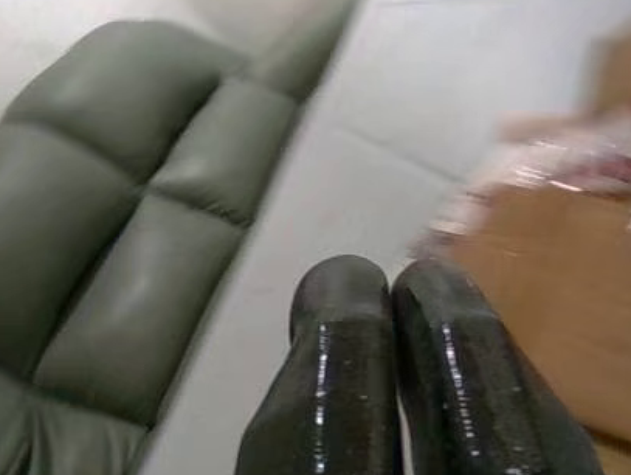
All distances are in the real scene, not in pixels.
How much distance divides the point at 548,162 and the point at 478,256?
0.038m

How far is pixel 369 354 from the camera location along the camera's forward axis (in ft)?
0.229

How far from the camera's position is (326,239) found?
11.23 inches

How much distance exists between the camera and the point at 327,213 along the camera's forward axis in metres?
0.306

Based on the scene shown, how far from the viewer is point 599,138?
181 millimetres

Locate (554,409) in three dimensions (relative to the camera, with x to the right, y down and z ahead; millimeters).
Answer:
(25, 18, 65)

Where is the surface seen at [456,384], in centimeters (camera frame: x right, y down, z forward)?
(1.5, 1.5, 6.5)

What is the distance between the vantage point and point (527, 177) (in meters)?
0.192

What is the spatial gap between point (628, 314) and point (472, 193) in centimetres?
8.4

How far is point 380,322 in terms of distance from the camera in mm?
77

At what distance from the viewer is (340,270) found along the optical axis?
9.8 cm

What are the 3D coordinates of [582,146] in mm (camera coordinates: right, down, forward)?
(80, -27, 184)

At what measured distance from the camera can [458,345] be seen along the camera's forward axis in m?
0.069

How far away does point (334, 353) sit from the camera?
69 mm

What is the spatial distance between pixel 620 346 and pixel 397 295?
0.249ft

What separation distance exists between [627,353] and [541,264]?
1.33 inches
